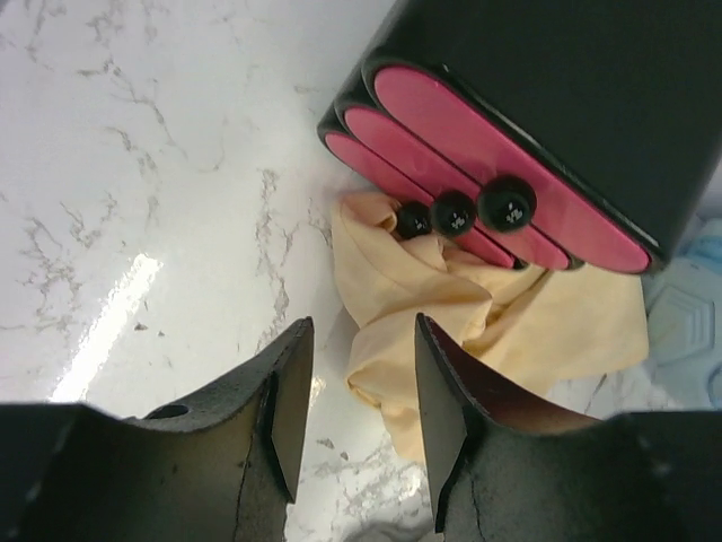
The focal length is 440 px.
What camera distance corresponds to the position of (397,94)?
21.2 centimetres

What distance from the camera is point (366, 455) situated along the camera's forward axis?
0.380 m

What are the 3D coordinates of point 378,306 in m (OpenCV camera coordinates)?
(0.008, 0.025, 0.326)

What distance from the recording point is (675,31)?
215 millimetres

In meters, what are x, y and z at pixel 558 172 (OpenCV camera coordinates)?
(0.088, -0.046, 0.202)

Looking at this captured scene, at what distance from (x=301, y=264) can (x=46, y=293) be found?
0.175 metres

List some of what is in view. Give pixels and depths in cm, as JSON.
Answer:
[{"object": "tan shirt", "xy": [451, 316], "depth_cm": 30.4}]

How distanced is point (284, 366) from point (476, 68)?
15.0 cm

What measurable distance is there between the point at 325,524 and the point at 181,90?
362mm

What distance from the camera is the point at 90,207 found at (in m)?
0.302

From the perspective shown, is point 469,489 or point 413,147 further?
point 413,147

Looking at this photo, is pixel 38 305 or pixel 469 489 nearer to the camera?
pixel 469 489

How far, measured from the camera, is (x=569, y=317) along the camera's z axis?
38.8cm

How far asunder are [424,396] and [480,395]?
0.137 ft

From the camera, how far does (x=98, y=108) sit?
0.981 feet

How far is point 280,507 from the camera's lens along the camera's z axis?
9.3 centimetres

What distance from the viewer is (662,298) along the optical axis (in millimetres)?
418

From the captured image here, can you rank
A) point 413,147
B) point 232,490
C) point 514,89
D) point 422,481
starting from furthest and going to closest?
point 422,481 → point 413,147 → point 514,89 → point 232,490
